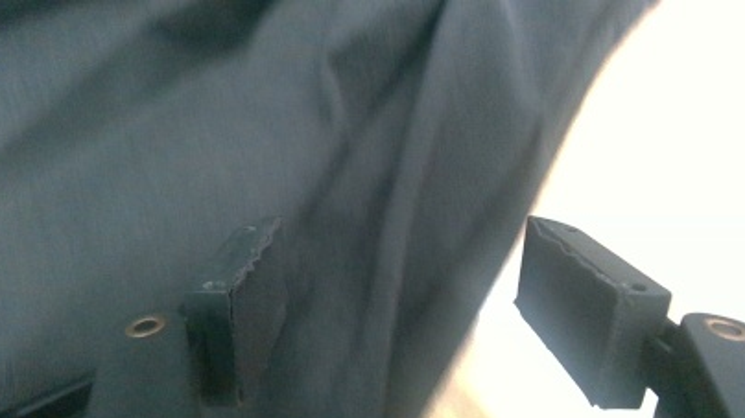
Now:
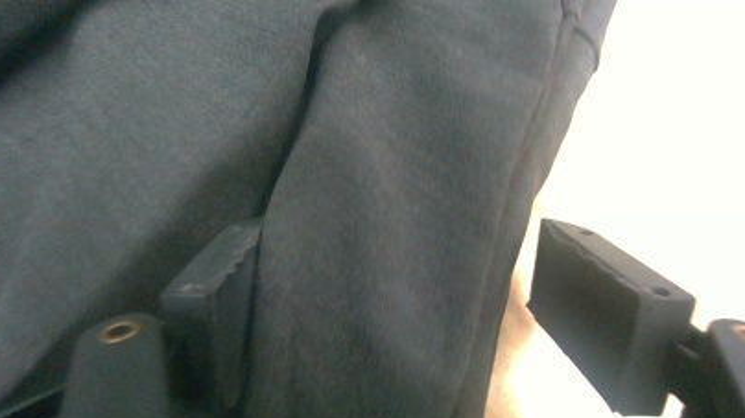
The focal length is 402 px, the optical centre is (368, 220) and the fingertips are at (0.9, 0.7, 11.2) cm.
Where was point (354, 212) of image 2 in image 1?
[555, 53]
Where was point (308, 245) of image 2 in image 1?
[543, 65]
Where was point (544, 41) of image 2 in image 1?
out of view
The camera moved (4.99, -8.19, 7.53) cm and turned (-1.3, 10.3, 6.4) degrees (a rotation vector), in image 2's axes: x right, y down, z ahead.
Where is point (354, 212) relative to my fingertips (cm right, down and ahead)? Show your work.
Match in image 1: (555, 53)
Lens distortion: small
With the camera's turn undone = (555, 53) rotated by (1.3, -10.3, -6.4) degrees = (456, 38)
Parallax in y = 38 - 212 = -174 px
Pixels from centre = 38 - 220 = -182 px
Depth = (focal length × move down - pixels from centre × move ahead) / parallax = (402 × (-8.19) - (-182) × 7.53) / (-174) = (-3292.38 - (-1370.46)) / (-174) = -1921.92 / (-174) = 11.0 cm
Right of the camera = (x - centre x) × depth / focal length = (354 - 368) × 11.0 / 402 = -0.4 cm
Down from the camera = (y - centre y) × depth / focal length = (212 - 220) × 11.0 / 402 = -0.2 cm
Offset = (right, down, depth) - fingertips = (-0.4, -0.2, 11.0) - (0.9, 0.7, 11.2) = (-1.3, -0.9, -0.2) cm
Between the fingers? yes
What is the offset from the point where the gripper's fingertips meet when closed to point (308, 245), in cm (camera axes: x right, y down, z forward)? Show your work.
Match in image 1: (543, 65)
Lens distortion: small
With the camera's turn undone = (543, 65) rotated by (1.3, -10.3, -6.4) degrees = (446, 49)
Parallax in y = 49 - 245 = -196 px
Pixels from centre = 49 - 220 = -171 px
Depth = (focal length × move down - pixels from centre × move ahead) / parallax = (402 × (-8.19) - (-171) × 7.53) / (-196) = (-3292.38 - (-1287.63)) / (-196) = -2004.75 / (-196) = 10.2 cm
Right of the camera = (x - centre x) × depth / focal length = (308 - 368) × 10.2 / 402 = -1.5 cm
Down from the camera = (y - centre y) × depth / focal length = (245 - 220) × 10.2 / 402 = 0.6 cm
Offset = (right, down, depth) - fingertips = (-1.5, 0.6, 10.2) - (0.9, 0.7, 11.2) = (-2.4, -0.1, -1.0) cm
Between the fingers? maybe
